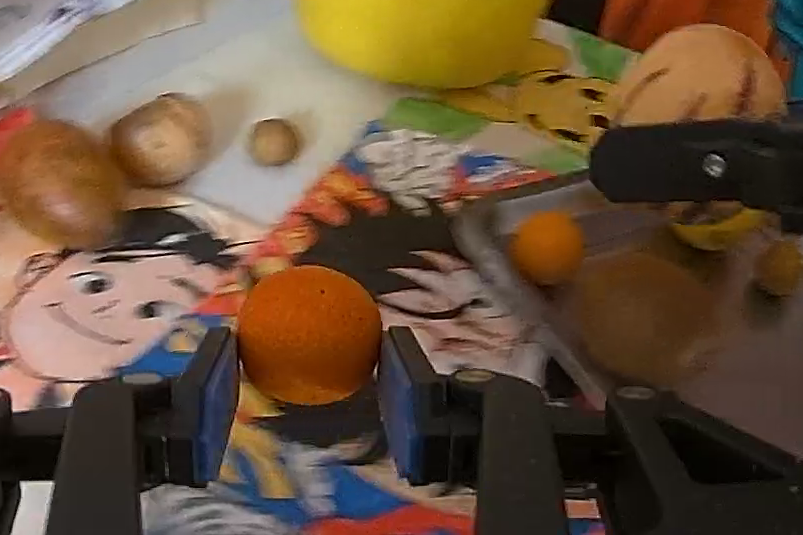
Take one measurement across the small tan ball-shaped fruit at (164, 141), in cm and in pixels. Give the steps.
Actual size ≈ 4.1 cm
Edges: (145, 105), (184, 179)
Size in pixels = √((184 − 145)² + (179 − 105)²) = 84 px
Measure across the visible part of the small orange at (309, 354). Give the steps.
Actual size ≈ 3.0 cm
Edges: (309, 265), (309, 404)
Size in pixels = 404 − 265 = 139 px
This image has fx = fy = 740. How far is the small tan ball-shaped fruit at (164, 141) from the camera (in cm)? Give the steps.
Distance from the camera = focal length × actual size / size in pixels = 740 × 4.1 / 84 = 36.1 cm
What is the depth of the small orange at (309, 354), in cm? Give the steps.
Distance from the camera = focal length × actual size / size in pixels = 740 × 3.0 / 139 = 16.0 cm
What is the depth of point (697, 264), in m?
0.35
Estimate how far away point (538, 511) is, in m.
0.07
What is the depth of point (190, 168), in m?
0.37
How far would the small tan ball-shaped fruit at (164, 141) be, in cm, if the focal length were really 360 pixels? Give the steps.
Distance from the camera = focal length × actual size / size in pixels = 360 × 4.1 / 84 = 17.6 cm
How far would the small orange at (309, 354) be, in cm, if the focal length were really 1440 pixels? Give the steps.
Distance from the camera = focal length × actual size / size in pixels = 1440 × 3.0 / 139 = 31.1 cm
